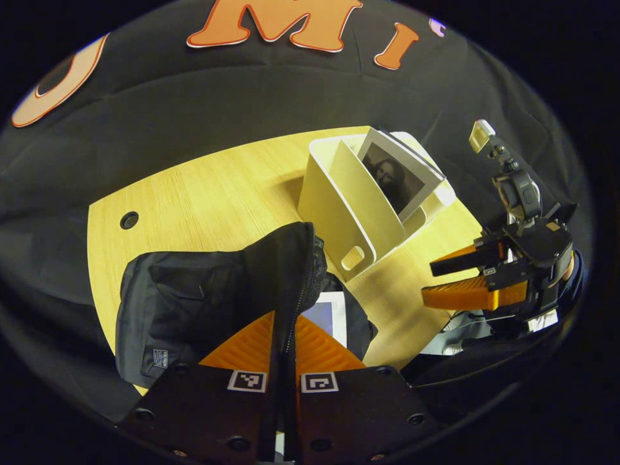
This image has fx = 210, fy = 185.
the depth at the spot at x=208, y=332?
A. 46.9 cm
B. 25.3 cm
B
Looking at this photo, is the spot at x=437, y=230 or the spot at x=230, y=297 farther from where the picture was taken?
A. the spot at x=230, y=297
B. the spot at x=437, y=230
B
Which one's further back, the spot at x=224, y=378 or the spot at x=292, y=325?
A. the spot at x=224, y=378
B. the spot at x=292, y=325
B
